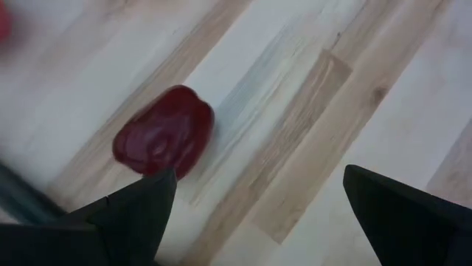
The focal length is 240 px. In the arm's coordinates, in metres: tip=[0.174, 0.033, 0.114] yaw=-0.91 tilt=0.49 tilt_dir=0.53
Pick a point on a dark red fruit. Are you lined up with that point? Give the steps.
Dark red fruit: pixel (164, 133)
Going straight down, the gripper lands at: (239, 172)
Gap right in the image ≈ -0.062 m
Gap up in the image ≈ 0.029 m
Image right, in the arm's axes = (cos(yaw), sin(yaw)) = (cos(-0.91), sin(-0.91)) = (0.614, -0.790)
Image up, in the arm's axes = (-sin(yaw), cos(yaw)) = (0.790, 0.614)
Move = gap right × image right + gap up × image up = -0.062 × (0.614, -0.790) + 0.029 × (0.790, 0.614) = (-0.015, 0.067) m
Goal = tip + move = (0.174, 0.033) + (-0.015, 0.067) = (0.159, 0.100) m
Length of the move = √((-0.015)² + 0.067²) = 0.069 m
Lined up (within 0.02 m)? 0.069 ≥ 0.02, so no
